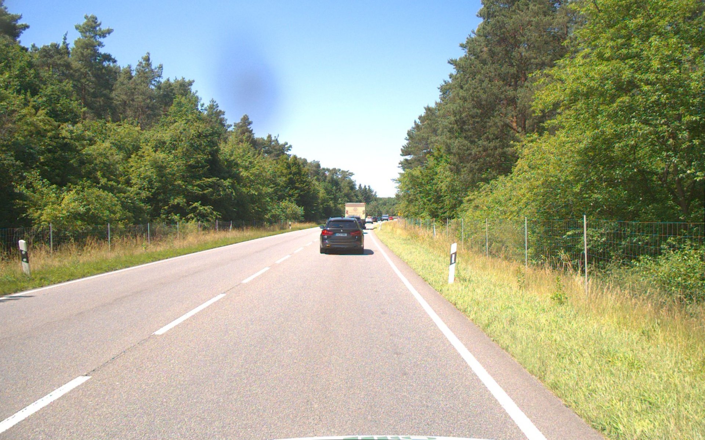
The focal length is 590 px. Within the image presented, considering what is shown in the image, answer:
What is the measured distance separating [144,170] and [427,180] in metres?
30.1

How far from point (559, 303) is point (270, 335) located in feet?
18.0

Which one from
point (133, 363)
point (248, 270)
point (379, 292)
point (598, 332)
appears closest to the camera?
point (133, 363)

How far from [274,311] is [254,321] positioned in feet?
3.10

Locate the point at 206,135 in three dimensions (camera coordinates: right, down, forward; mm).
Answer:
(-13818, -7021, 53875)

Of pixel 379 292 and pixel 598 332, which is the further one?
pixel 379 292

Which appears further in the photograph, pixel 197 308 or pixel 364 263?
pixel 364 263

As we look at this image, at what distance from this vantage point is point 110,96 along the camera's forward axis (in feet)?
199

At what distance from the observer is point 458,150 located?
136ft

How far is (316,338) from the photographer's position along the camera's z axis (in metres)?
7.48

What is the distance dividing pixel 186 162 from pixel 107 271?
119 ft

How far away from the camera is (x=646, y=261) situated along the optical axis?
616 inches

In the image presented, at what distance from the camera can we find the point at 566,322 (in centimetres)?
832

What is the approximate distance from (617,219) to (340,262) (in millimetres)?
8816

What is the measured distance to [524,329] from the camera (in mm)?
7586

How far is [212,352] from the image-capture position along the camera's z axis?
22.0ft

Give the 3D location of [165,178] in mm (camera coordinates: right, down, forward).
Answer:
(-16087, -2994, 49524)

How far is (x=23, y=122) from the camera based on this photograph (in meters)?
29.9

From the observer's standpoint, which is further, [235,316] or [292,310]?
[292,310]

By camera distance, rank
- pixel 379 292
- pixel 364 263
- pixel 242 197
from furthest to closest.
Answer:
pixel 242 197 > pixel 364 263 > pixel 379 292

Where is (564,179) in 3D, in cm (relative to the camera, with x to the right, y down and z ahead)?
(725, -124, 2088)

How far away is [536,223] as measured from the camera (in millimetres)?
24763

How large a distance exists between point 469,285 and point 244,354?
683cm
